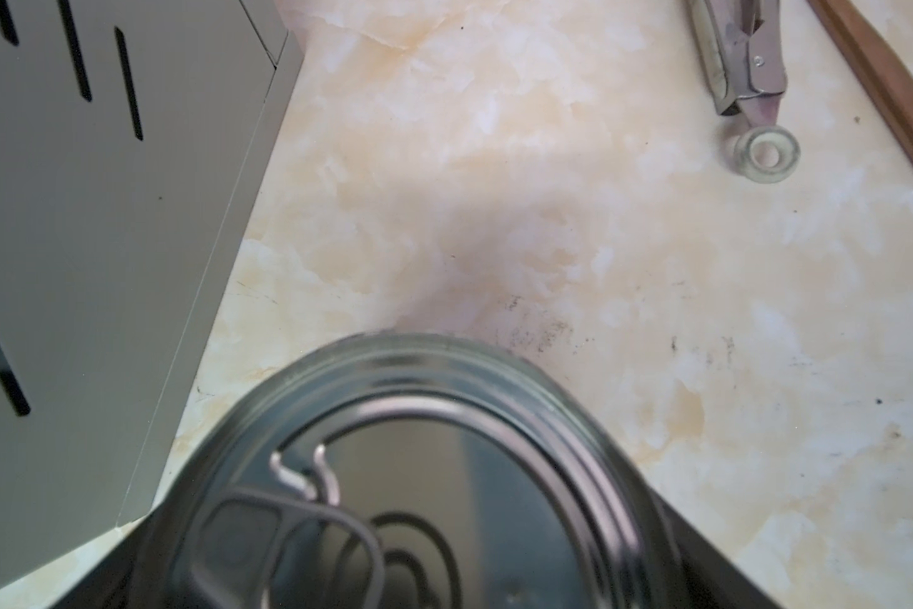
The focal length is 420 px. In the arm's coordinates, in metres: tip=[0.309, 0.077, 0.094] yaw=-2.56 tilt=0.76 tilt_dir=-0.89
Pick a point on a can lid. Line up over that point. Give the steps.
Can lid: at (577, 559)
Where the gripper would land: (421, 438)
Gap right in the picture ≈ 0.028 m
Gap up in the picture ≈ -0.001 m
Picture right, in the arm's axes = (cos(yaw), sin(yaw)) = (cos(-2.56), sin(-2.56)) = (-0.836, -0.549)
Picture up, in the arm's axes = (-sin(yaw), cos(yaw)) = (0.549, -0.836)
Move = gap right * picture right + gap up * picture up = 0.028 * (-0.836, -0.549) + (-0.001) * (0.549, -0.836) = (-0.024, -0.015) m
Goal = tip + move = (0.309, 0.077) + (-0.024, -0.015) = (0.285, 0.062) m
Length of the move = sqrt((-0.024)^2 + (-0.015)^2) = 0.028 m
Lined up already (within 0.02 m)? 0.028 >= 0.02, so no
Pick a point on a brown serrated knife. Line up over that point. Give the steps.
Brown serrated knife: at (885, 77)
Where the gripper would land: (421, 438)
Gap right in the picture ≈ 0.215 m
Gap up in the picture ≈ 0.146 m
Picture right, in the arm's axes = (cos(yaw), sin(yaw)) = (cos(-2.56), sin(-2.56)) = (-0.836, -0.549)
Picture up, in the arm's axes = (-sin(yaw), cos(yaw)) = (0.549, -0.836)
Move = gap right * picture right + gap up * picture up = 0.215 * (-0.836, -0.549) + 0.146 * (0.549, -0.836) = (-0.100, -0.240) m
Goal = tip + move = (0.309, 0.077) + (-0.100, -0.240) = (0.209, -0.163) m
Length of the move = sqrt((-0.100)^2 + (-0.240)^2) = 0.260 m
Lined up already (within 0.02 m)? 0.260 >= 0.02, so no
